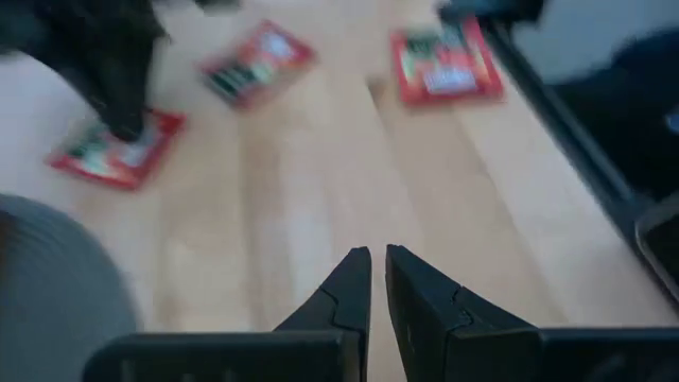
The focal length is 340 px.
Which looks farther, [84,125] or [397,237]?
[84,125]

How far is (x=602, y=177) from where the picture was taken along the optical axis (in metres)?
0.181

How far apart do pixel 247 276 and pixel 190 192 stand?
2.77 inches

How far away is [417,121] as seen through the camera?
0.217 meters

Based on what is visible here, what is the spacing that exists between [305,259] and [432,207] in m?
0.073

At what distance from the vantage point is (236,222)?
0.641ft

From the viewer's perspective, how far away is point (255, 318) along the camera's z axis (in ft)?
0.543

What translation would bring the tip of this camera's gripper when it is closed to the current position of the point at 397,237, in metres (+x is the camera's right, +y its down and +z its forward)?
(0.018, 0.003, 0.069)

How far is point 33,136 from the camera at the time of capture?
0.256 metres

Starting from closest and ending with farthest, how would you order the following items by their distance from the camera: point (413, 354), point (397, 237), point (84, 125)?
point (413, 354), point (397, 237), point (84, 125)

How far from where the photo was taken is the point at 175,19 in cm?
31.8

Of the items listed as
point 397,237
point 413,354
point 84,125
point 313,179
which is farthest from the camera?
point 84,125

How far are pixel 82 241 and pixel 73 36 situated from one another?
0.121 metres

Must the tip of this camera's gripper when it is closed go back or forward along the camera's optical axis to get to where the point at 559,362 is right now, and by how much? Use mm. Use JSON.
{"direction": "back", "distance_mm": 74}

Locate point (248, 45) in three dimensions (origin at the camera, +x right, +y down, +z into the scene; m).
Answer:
(-0.076, -0.121, 0.276)

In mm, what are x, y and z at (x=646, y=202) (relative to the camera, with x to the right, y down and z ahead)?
(152, 4, 170)

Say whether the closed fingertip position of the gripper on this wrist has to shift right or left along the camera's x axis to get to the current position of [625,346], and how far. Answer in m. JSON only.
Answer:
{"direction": "right", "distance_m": 0.019}

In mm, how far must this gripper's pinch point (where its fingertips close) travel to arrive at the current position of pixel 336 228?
77

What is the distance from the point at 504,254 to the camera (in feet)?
0.546

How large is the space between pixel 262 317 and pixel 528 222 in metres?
0.141

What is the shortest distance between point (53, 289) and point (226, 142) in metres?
0.126

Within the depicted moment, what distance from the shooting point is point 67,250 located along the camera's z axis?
198mm

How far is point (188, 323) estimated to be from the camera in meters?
0.168

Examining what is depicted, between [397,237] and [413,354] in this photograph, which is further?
[397,237]

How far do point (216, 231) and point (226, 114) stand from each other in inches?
3.65

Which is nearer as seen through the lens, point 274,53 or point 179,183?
point 179,183

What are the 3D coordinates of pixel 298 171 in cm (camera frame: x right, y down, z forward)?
(-2.7, -1.4, 20.8)
